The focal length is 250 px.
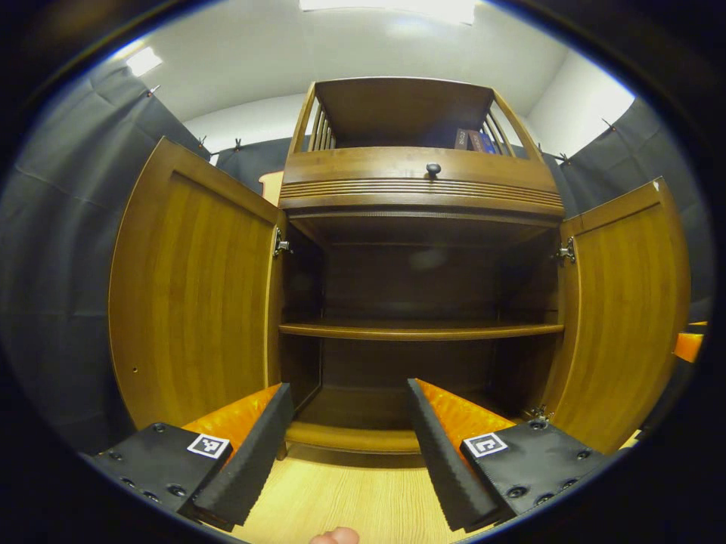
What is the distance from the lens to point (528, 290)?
50.9cm

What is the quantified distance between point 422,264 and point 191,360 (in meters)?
0.661

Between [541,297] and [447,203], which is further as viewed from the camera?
[541,297]

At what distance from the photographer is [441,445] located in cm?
7.3

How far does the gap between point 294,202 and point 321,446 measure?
55.5cm

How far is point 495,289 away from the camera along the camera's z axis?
0.691 metres

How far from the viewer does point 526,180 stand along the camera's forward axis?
0.374 m

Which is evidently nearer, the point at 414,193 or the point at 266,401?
the point at 266,401

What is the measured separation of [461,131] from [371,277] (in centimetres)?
64.4

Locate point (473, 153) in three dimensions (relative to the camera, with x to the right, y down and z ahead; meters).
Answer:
(0.231, -0.275, 0.405)

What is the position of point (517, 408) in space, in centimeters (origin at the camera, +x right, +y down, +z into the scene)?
(40.5, 39.1, 43.0)

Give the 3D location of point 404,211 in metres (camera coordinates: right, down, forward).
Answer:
(0.074, -0.119, 0.407)

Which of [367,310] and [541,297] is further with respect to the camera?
[367,310]

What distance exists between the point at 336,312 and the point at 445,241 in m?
0.423

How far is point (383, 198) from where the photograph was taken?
0.404m

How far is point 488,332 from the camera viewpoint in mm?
356

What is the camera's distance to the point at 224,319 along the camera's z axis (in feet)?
0.896

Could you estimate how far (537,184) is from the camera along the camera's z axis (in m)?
0.368

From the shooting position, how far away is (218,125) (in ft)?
4.433

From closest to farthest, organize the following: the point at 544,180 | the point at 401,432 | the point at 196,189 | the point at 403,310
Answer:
the point at 196,189, the point at 544,180, the point at 401,432, the point at 403,310

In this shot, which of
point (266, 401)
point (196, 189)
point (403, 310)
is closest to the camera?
point (266, 401)

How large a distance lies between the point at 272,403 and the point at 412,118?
3.200 feet

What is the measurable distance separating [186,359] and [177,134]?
3.950ft
